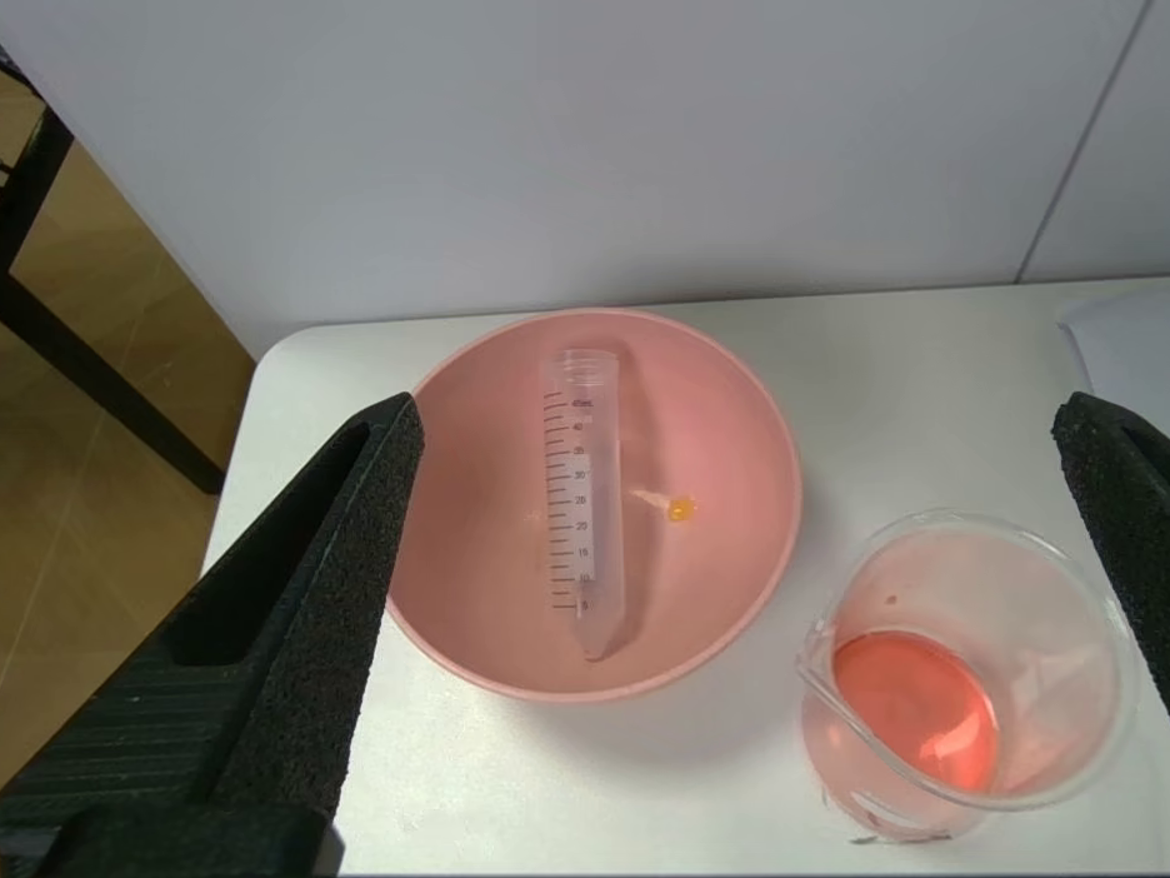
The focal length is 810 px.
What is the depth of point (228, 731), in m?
0.067
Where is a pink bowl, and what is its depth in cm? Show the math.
Position in the image: (709, 448)
Edges: (574, 702), (626, 310)
Size in pixels = √((626 - 574)² + (702 - 310)²) = 395 px
Real size ≈ 14.8 cm
Depth = focal length · real size / size in pixels = 810 · 14.8 / 395 = 30.3 cm
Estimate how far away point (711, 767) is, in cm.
30.0
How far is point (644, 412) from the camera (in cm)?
33.6
